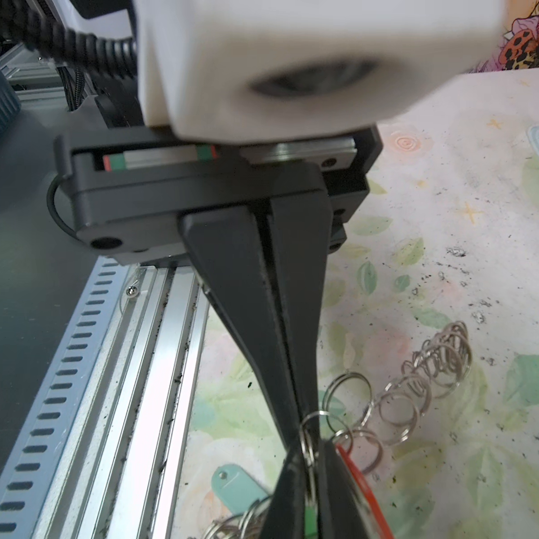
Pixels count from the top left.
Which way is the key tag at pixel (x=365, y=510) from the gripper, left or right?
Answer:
Right.
